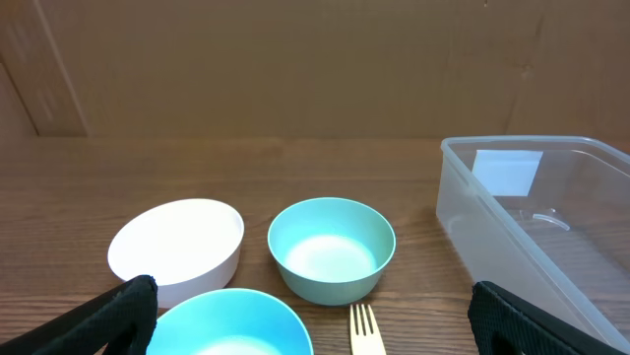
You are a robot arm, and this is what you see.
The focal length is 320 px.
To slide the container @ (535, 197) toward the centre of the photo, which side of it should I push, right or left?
right
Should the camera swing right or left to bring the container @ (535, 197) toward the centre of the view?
right
